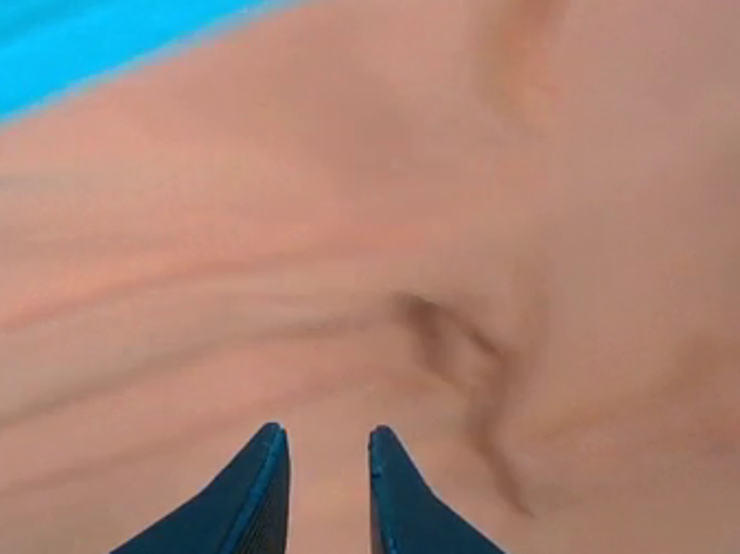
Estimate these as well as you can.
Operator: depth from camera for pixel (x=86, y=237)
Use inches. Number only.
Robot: 9.7
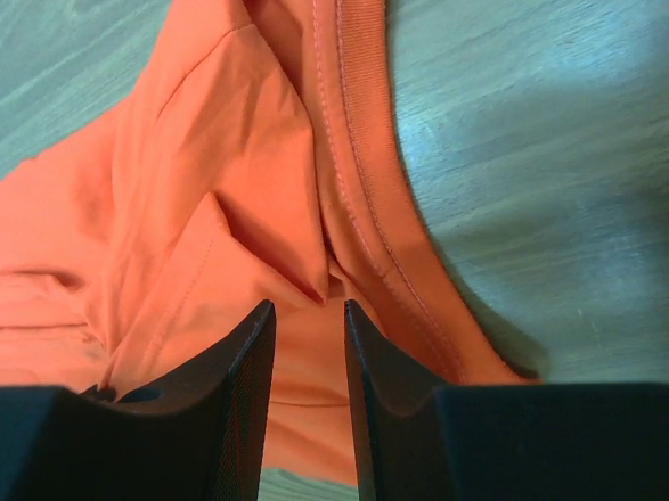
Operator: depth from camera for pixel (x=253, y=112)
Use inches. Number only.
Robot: 6.7
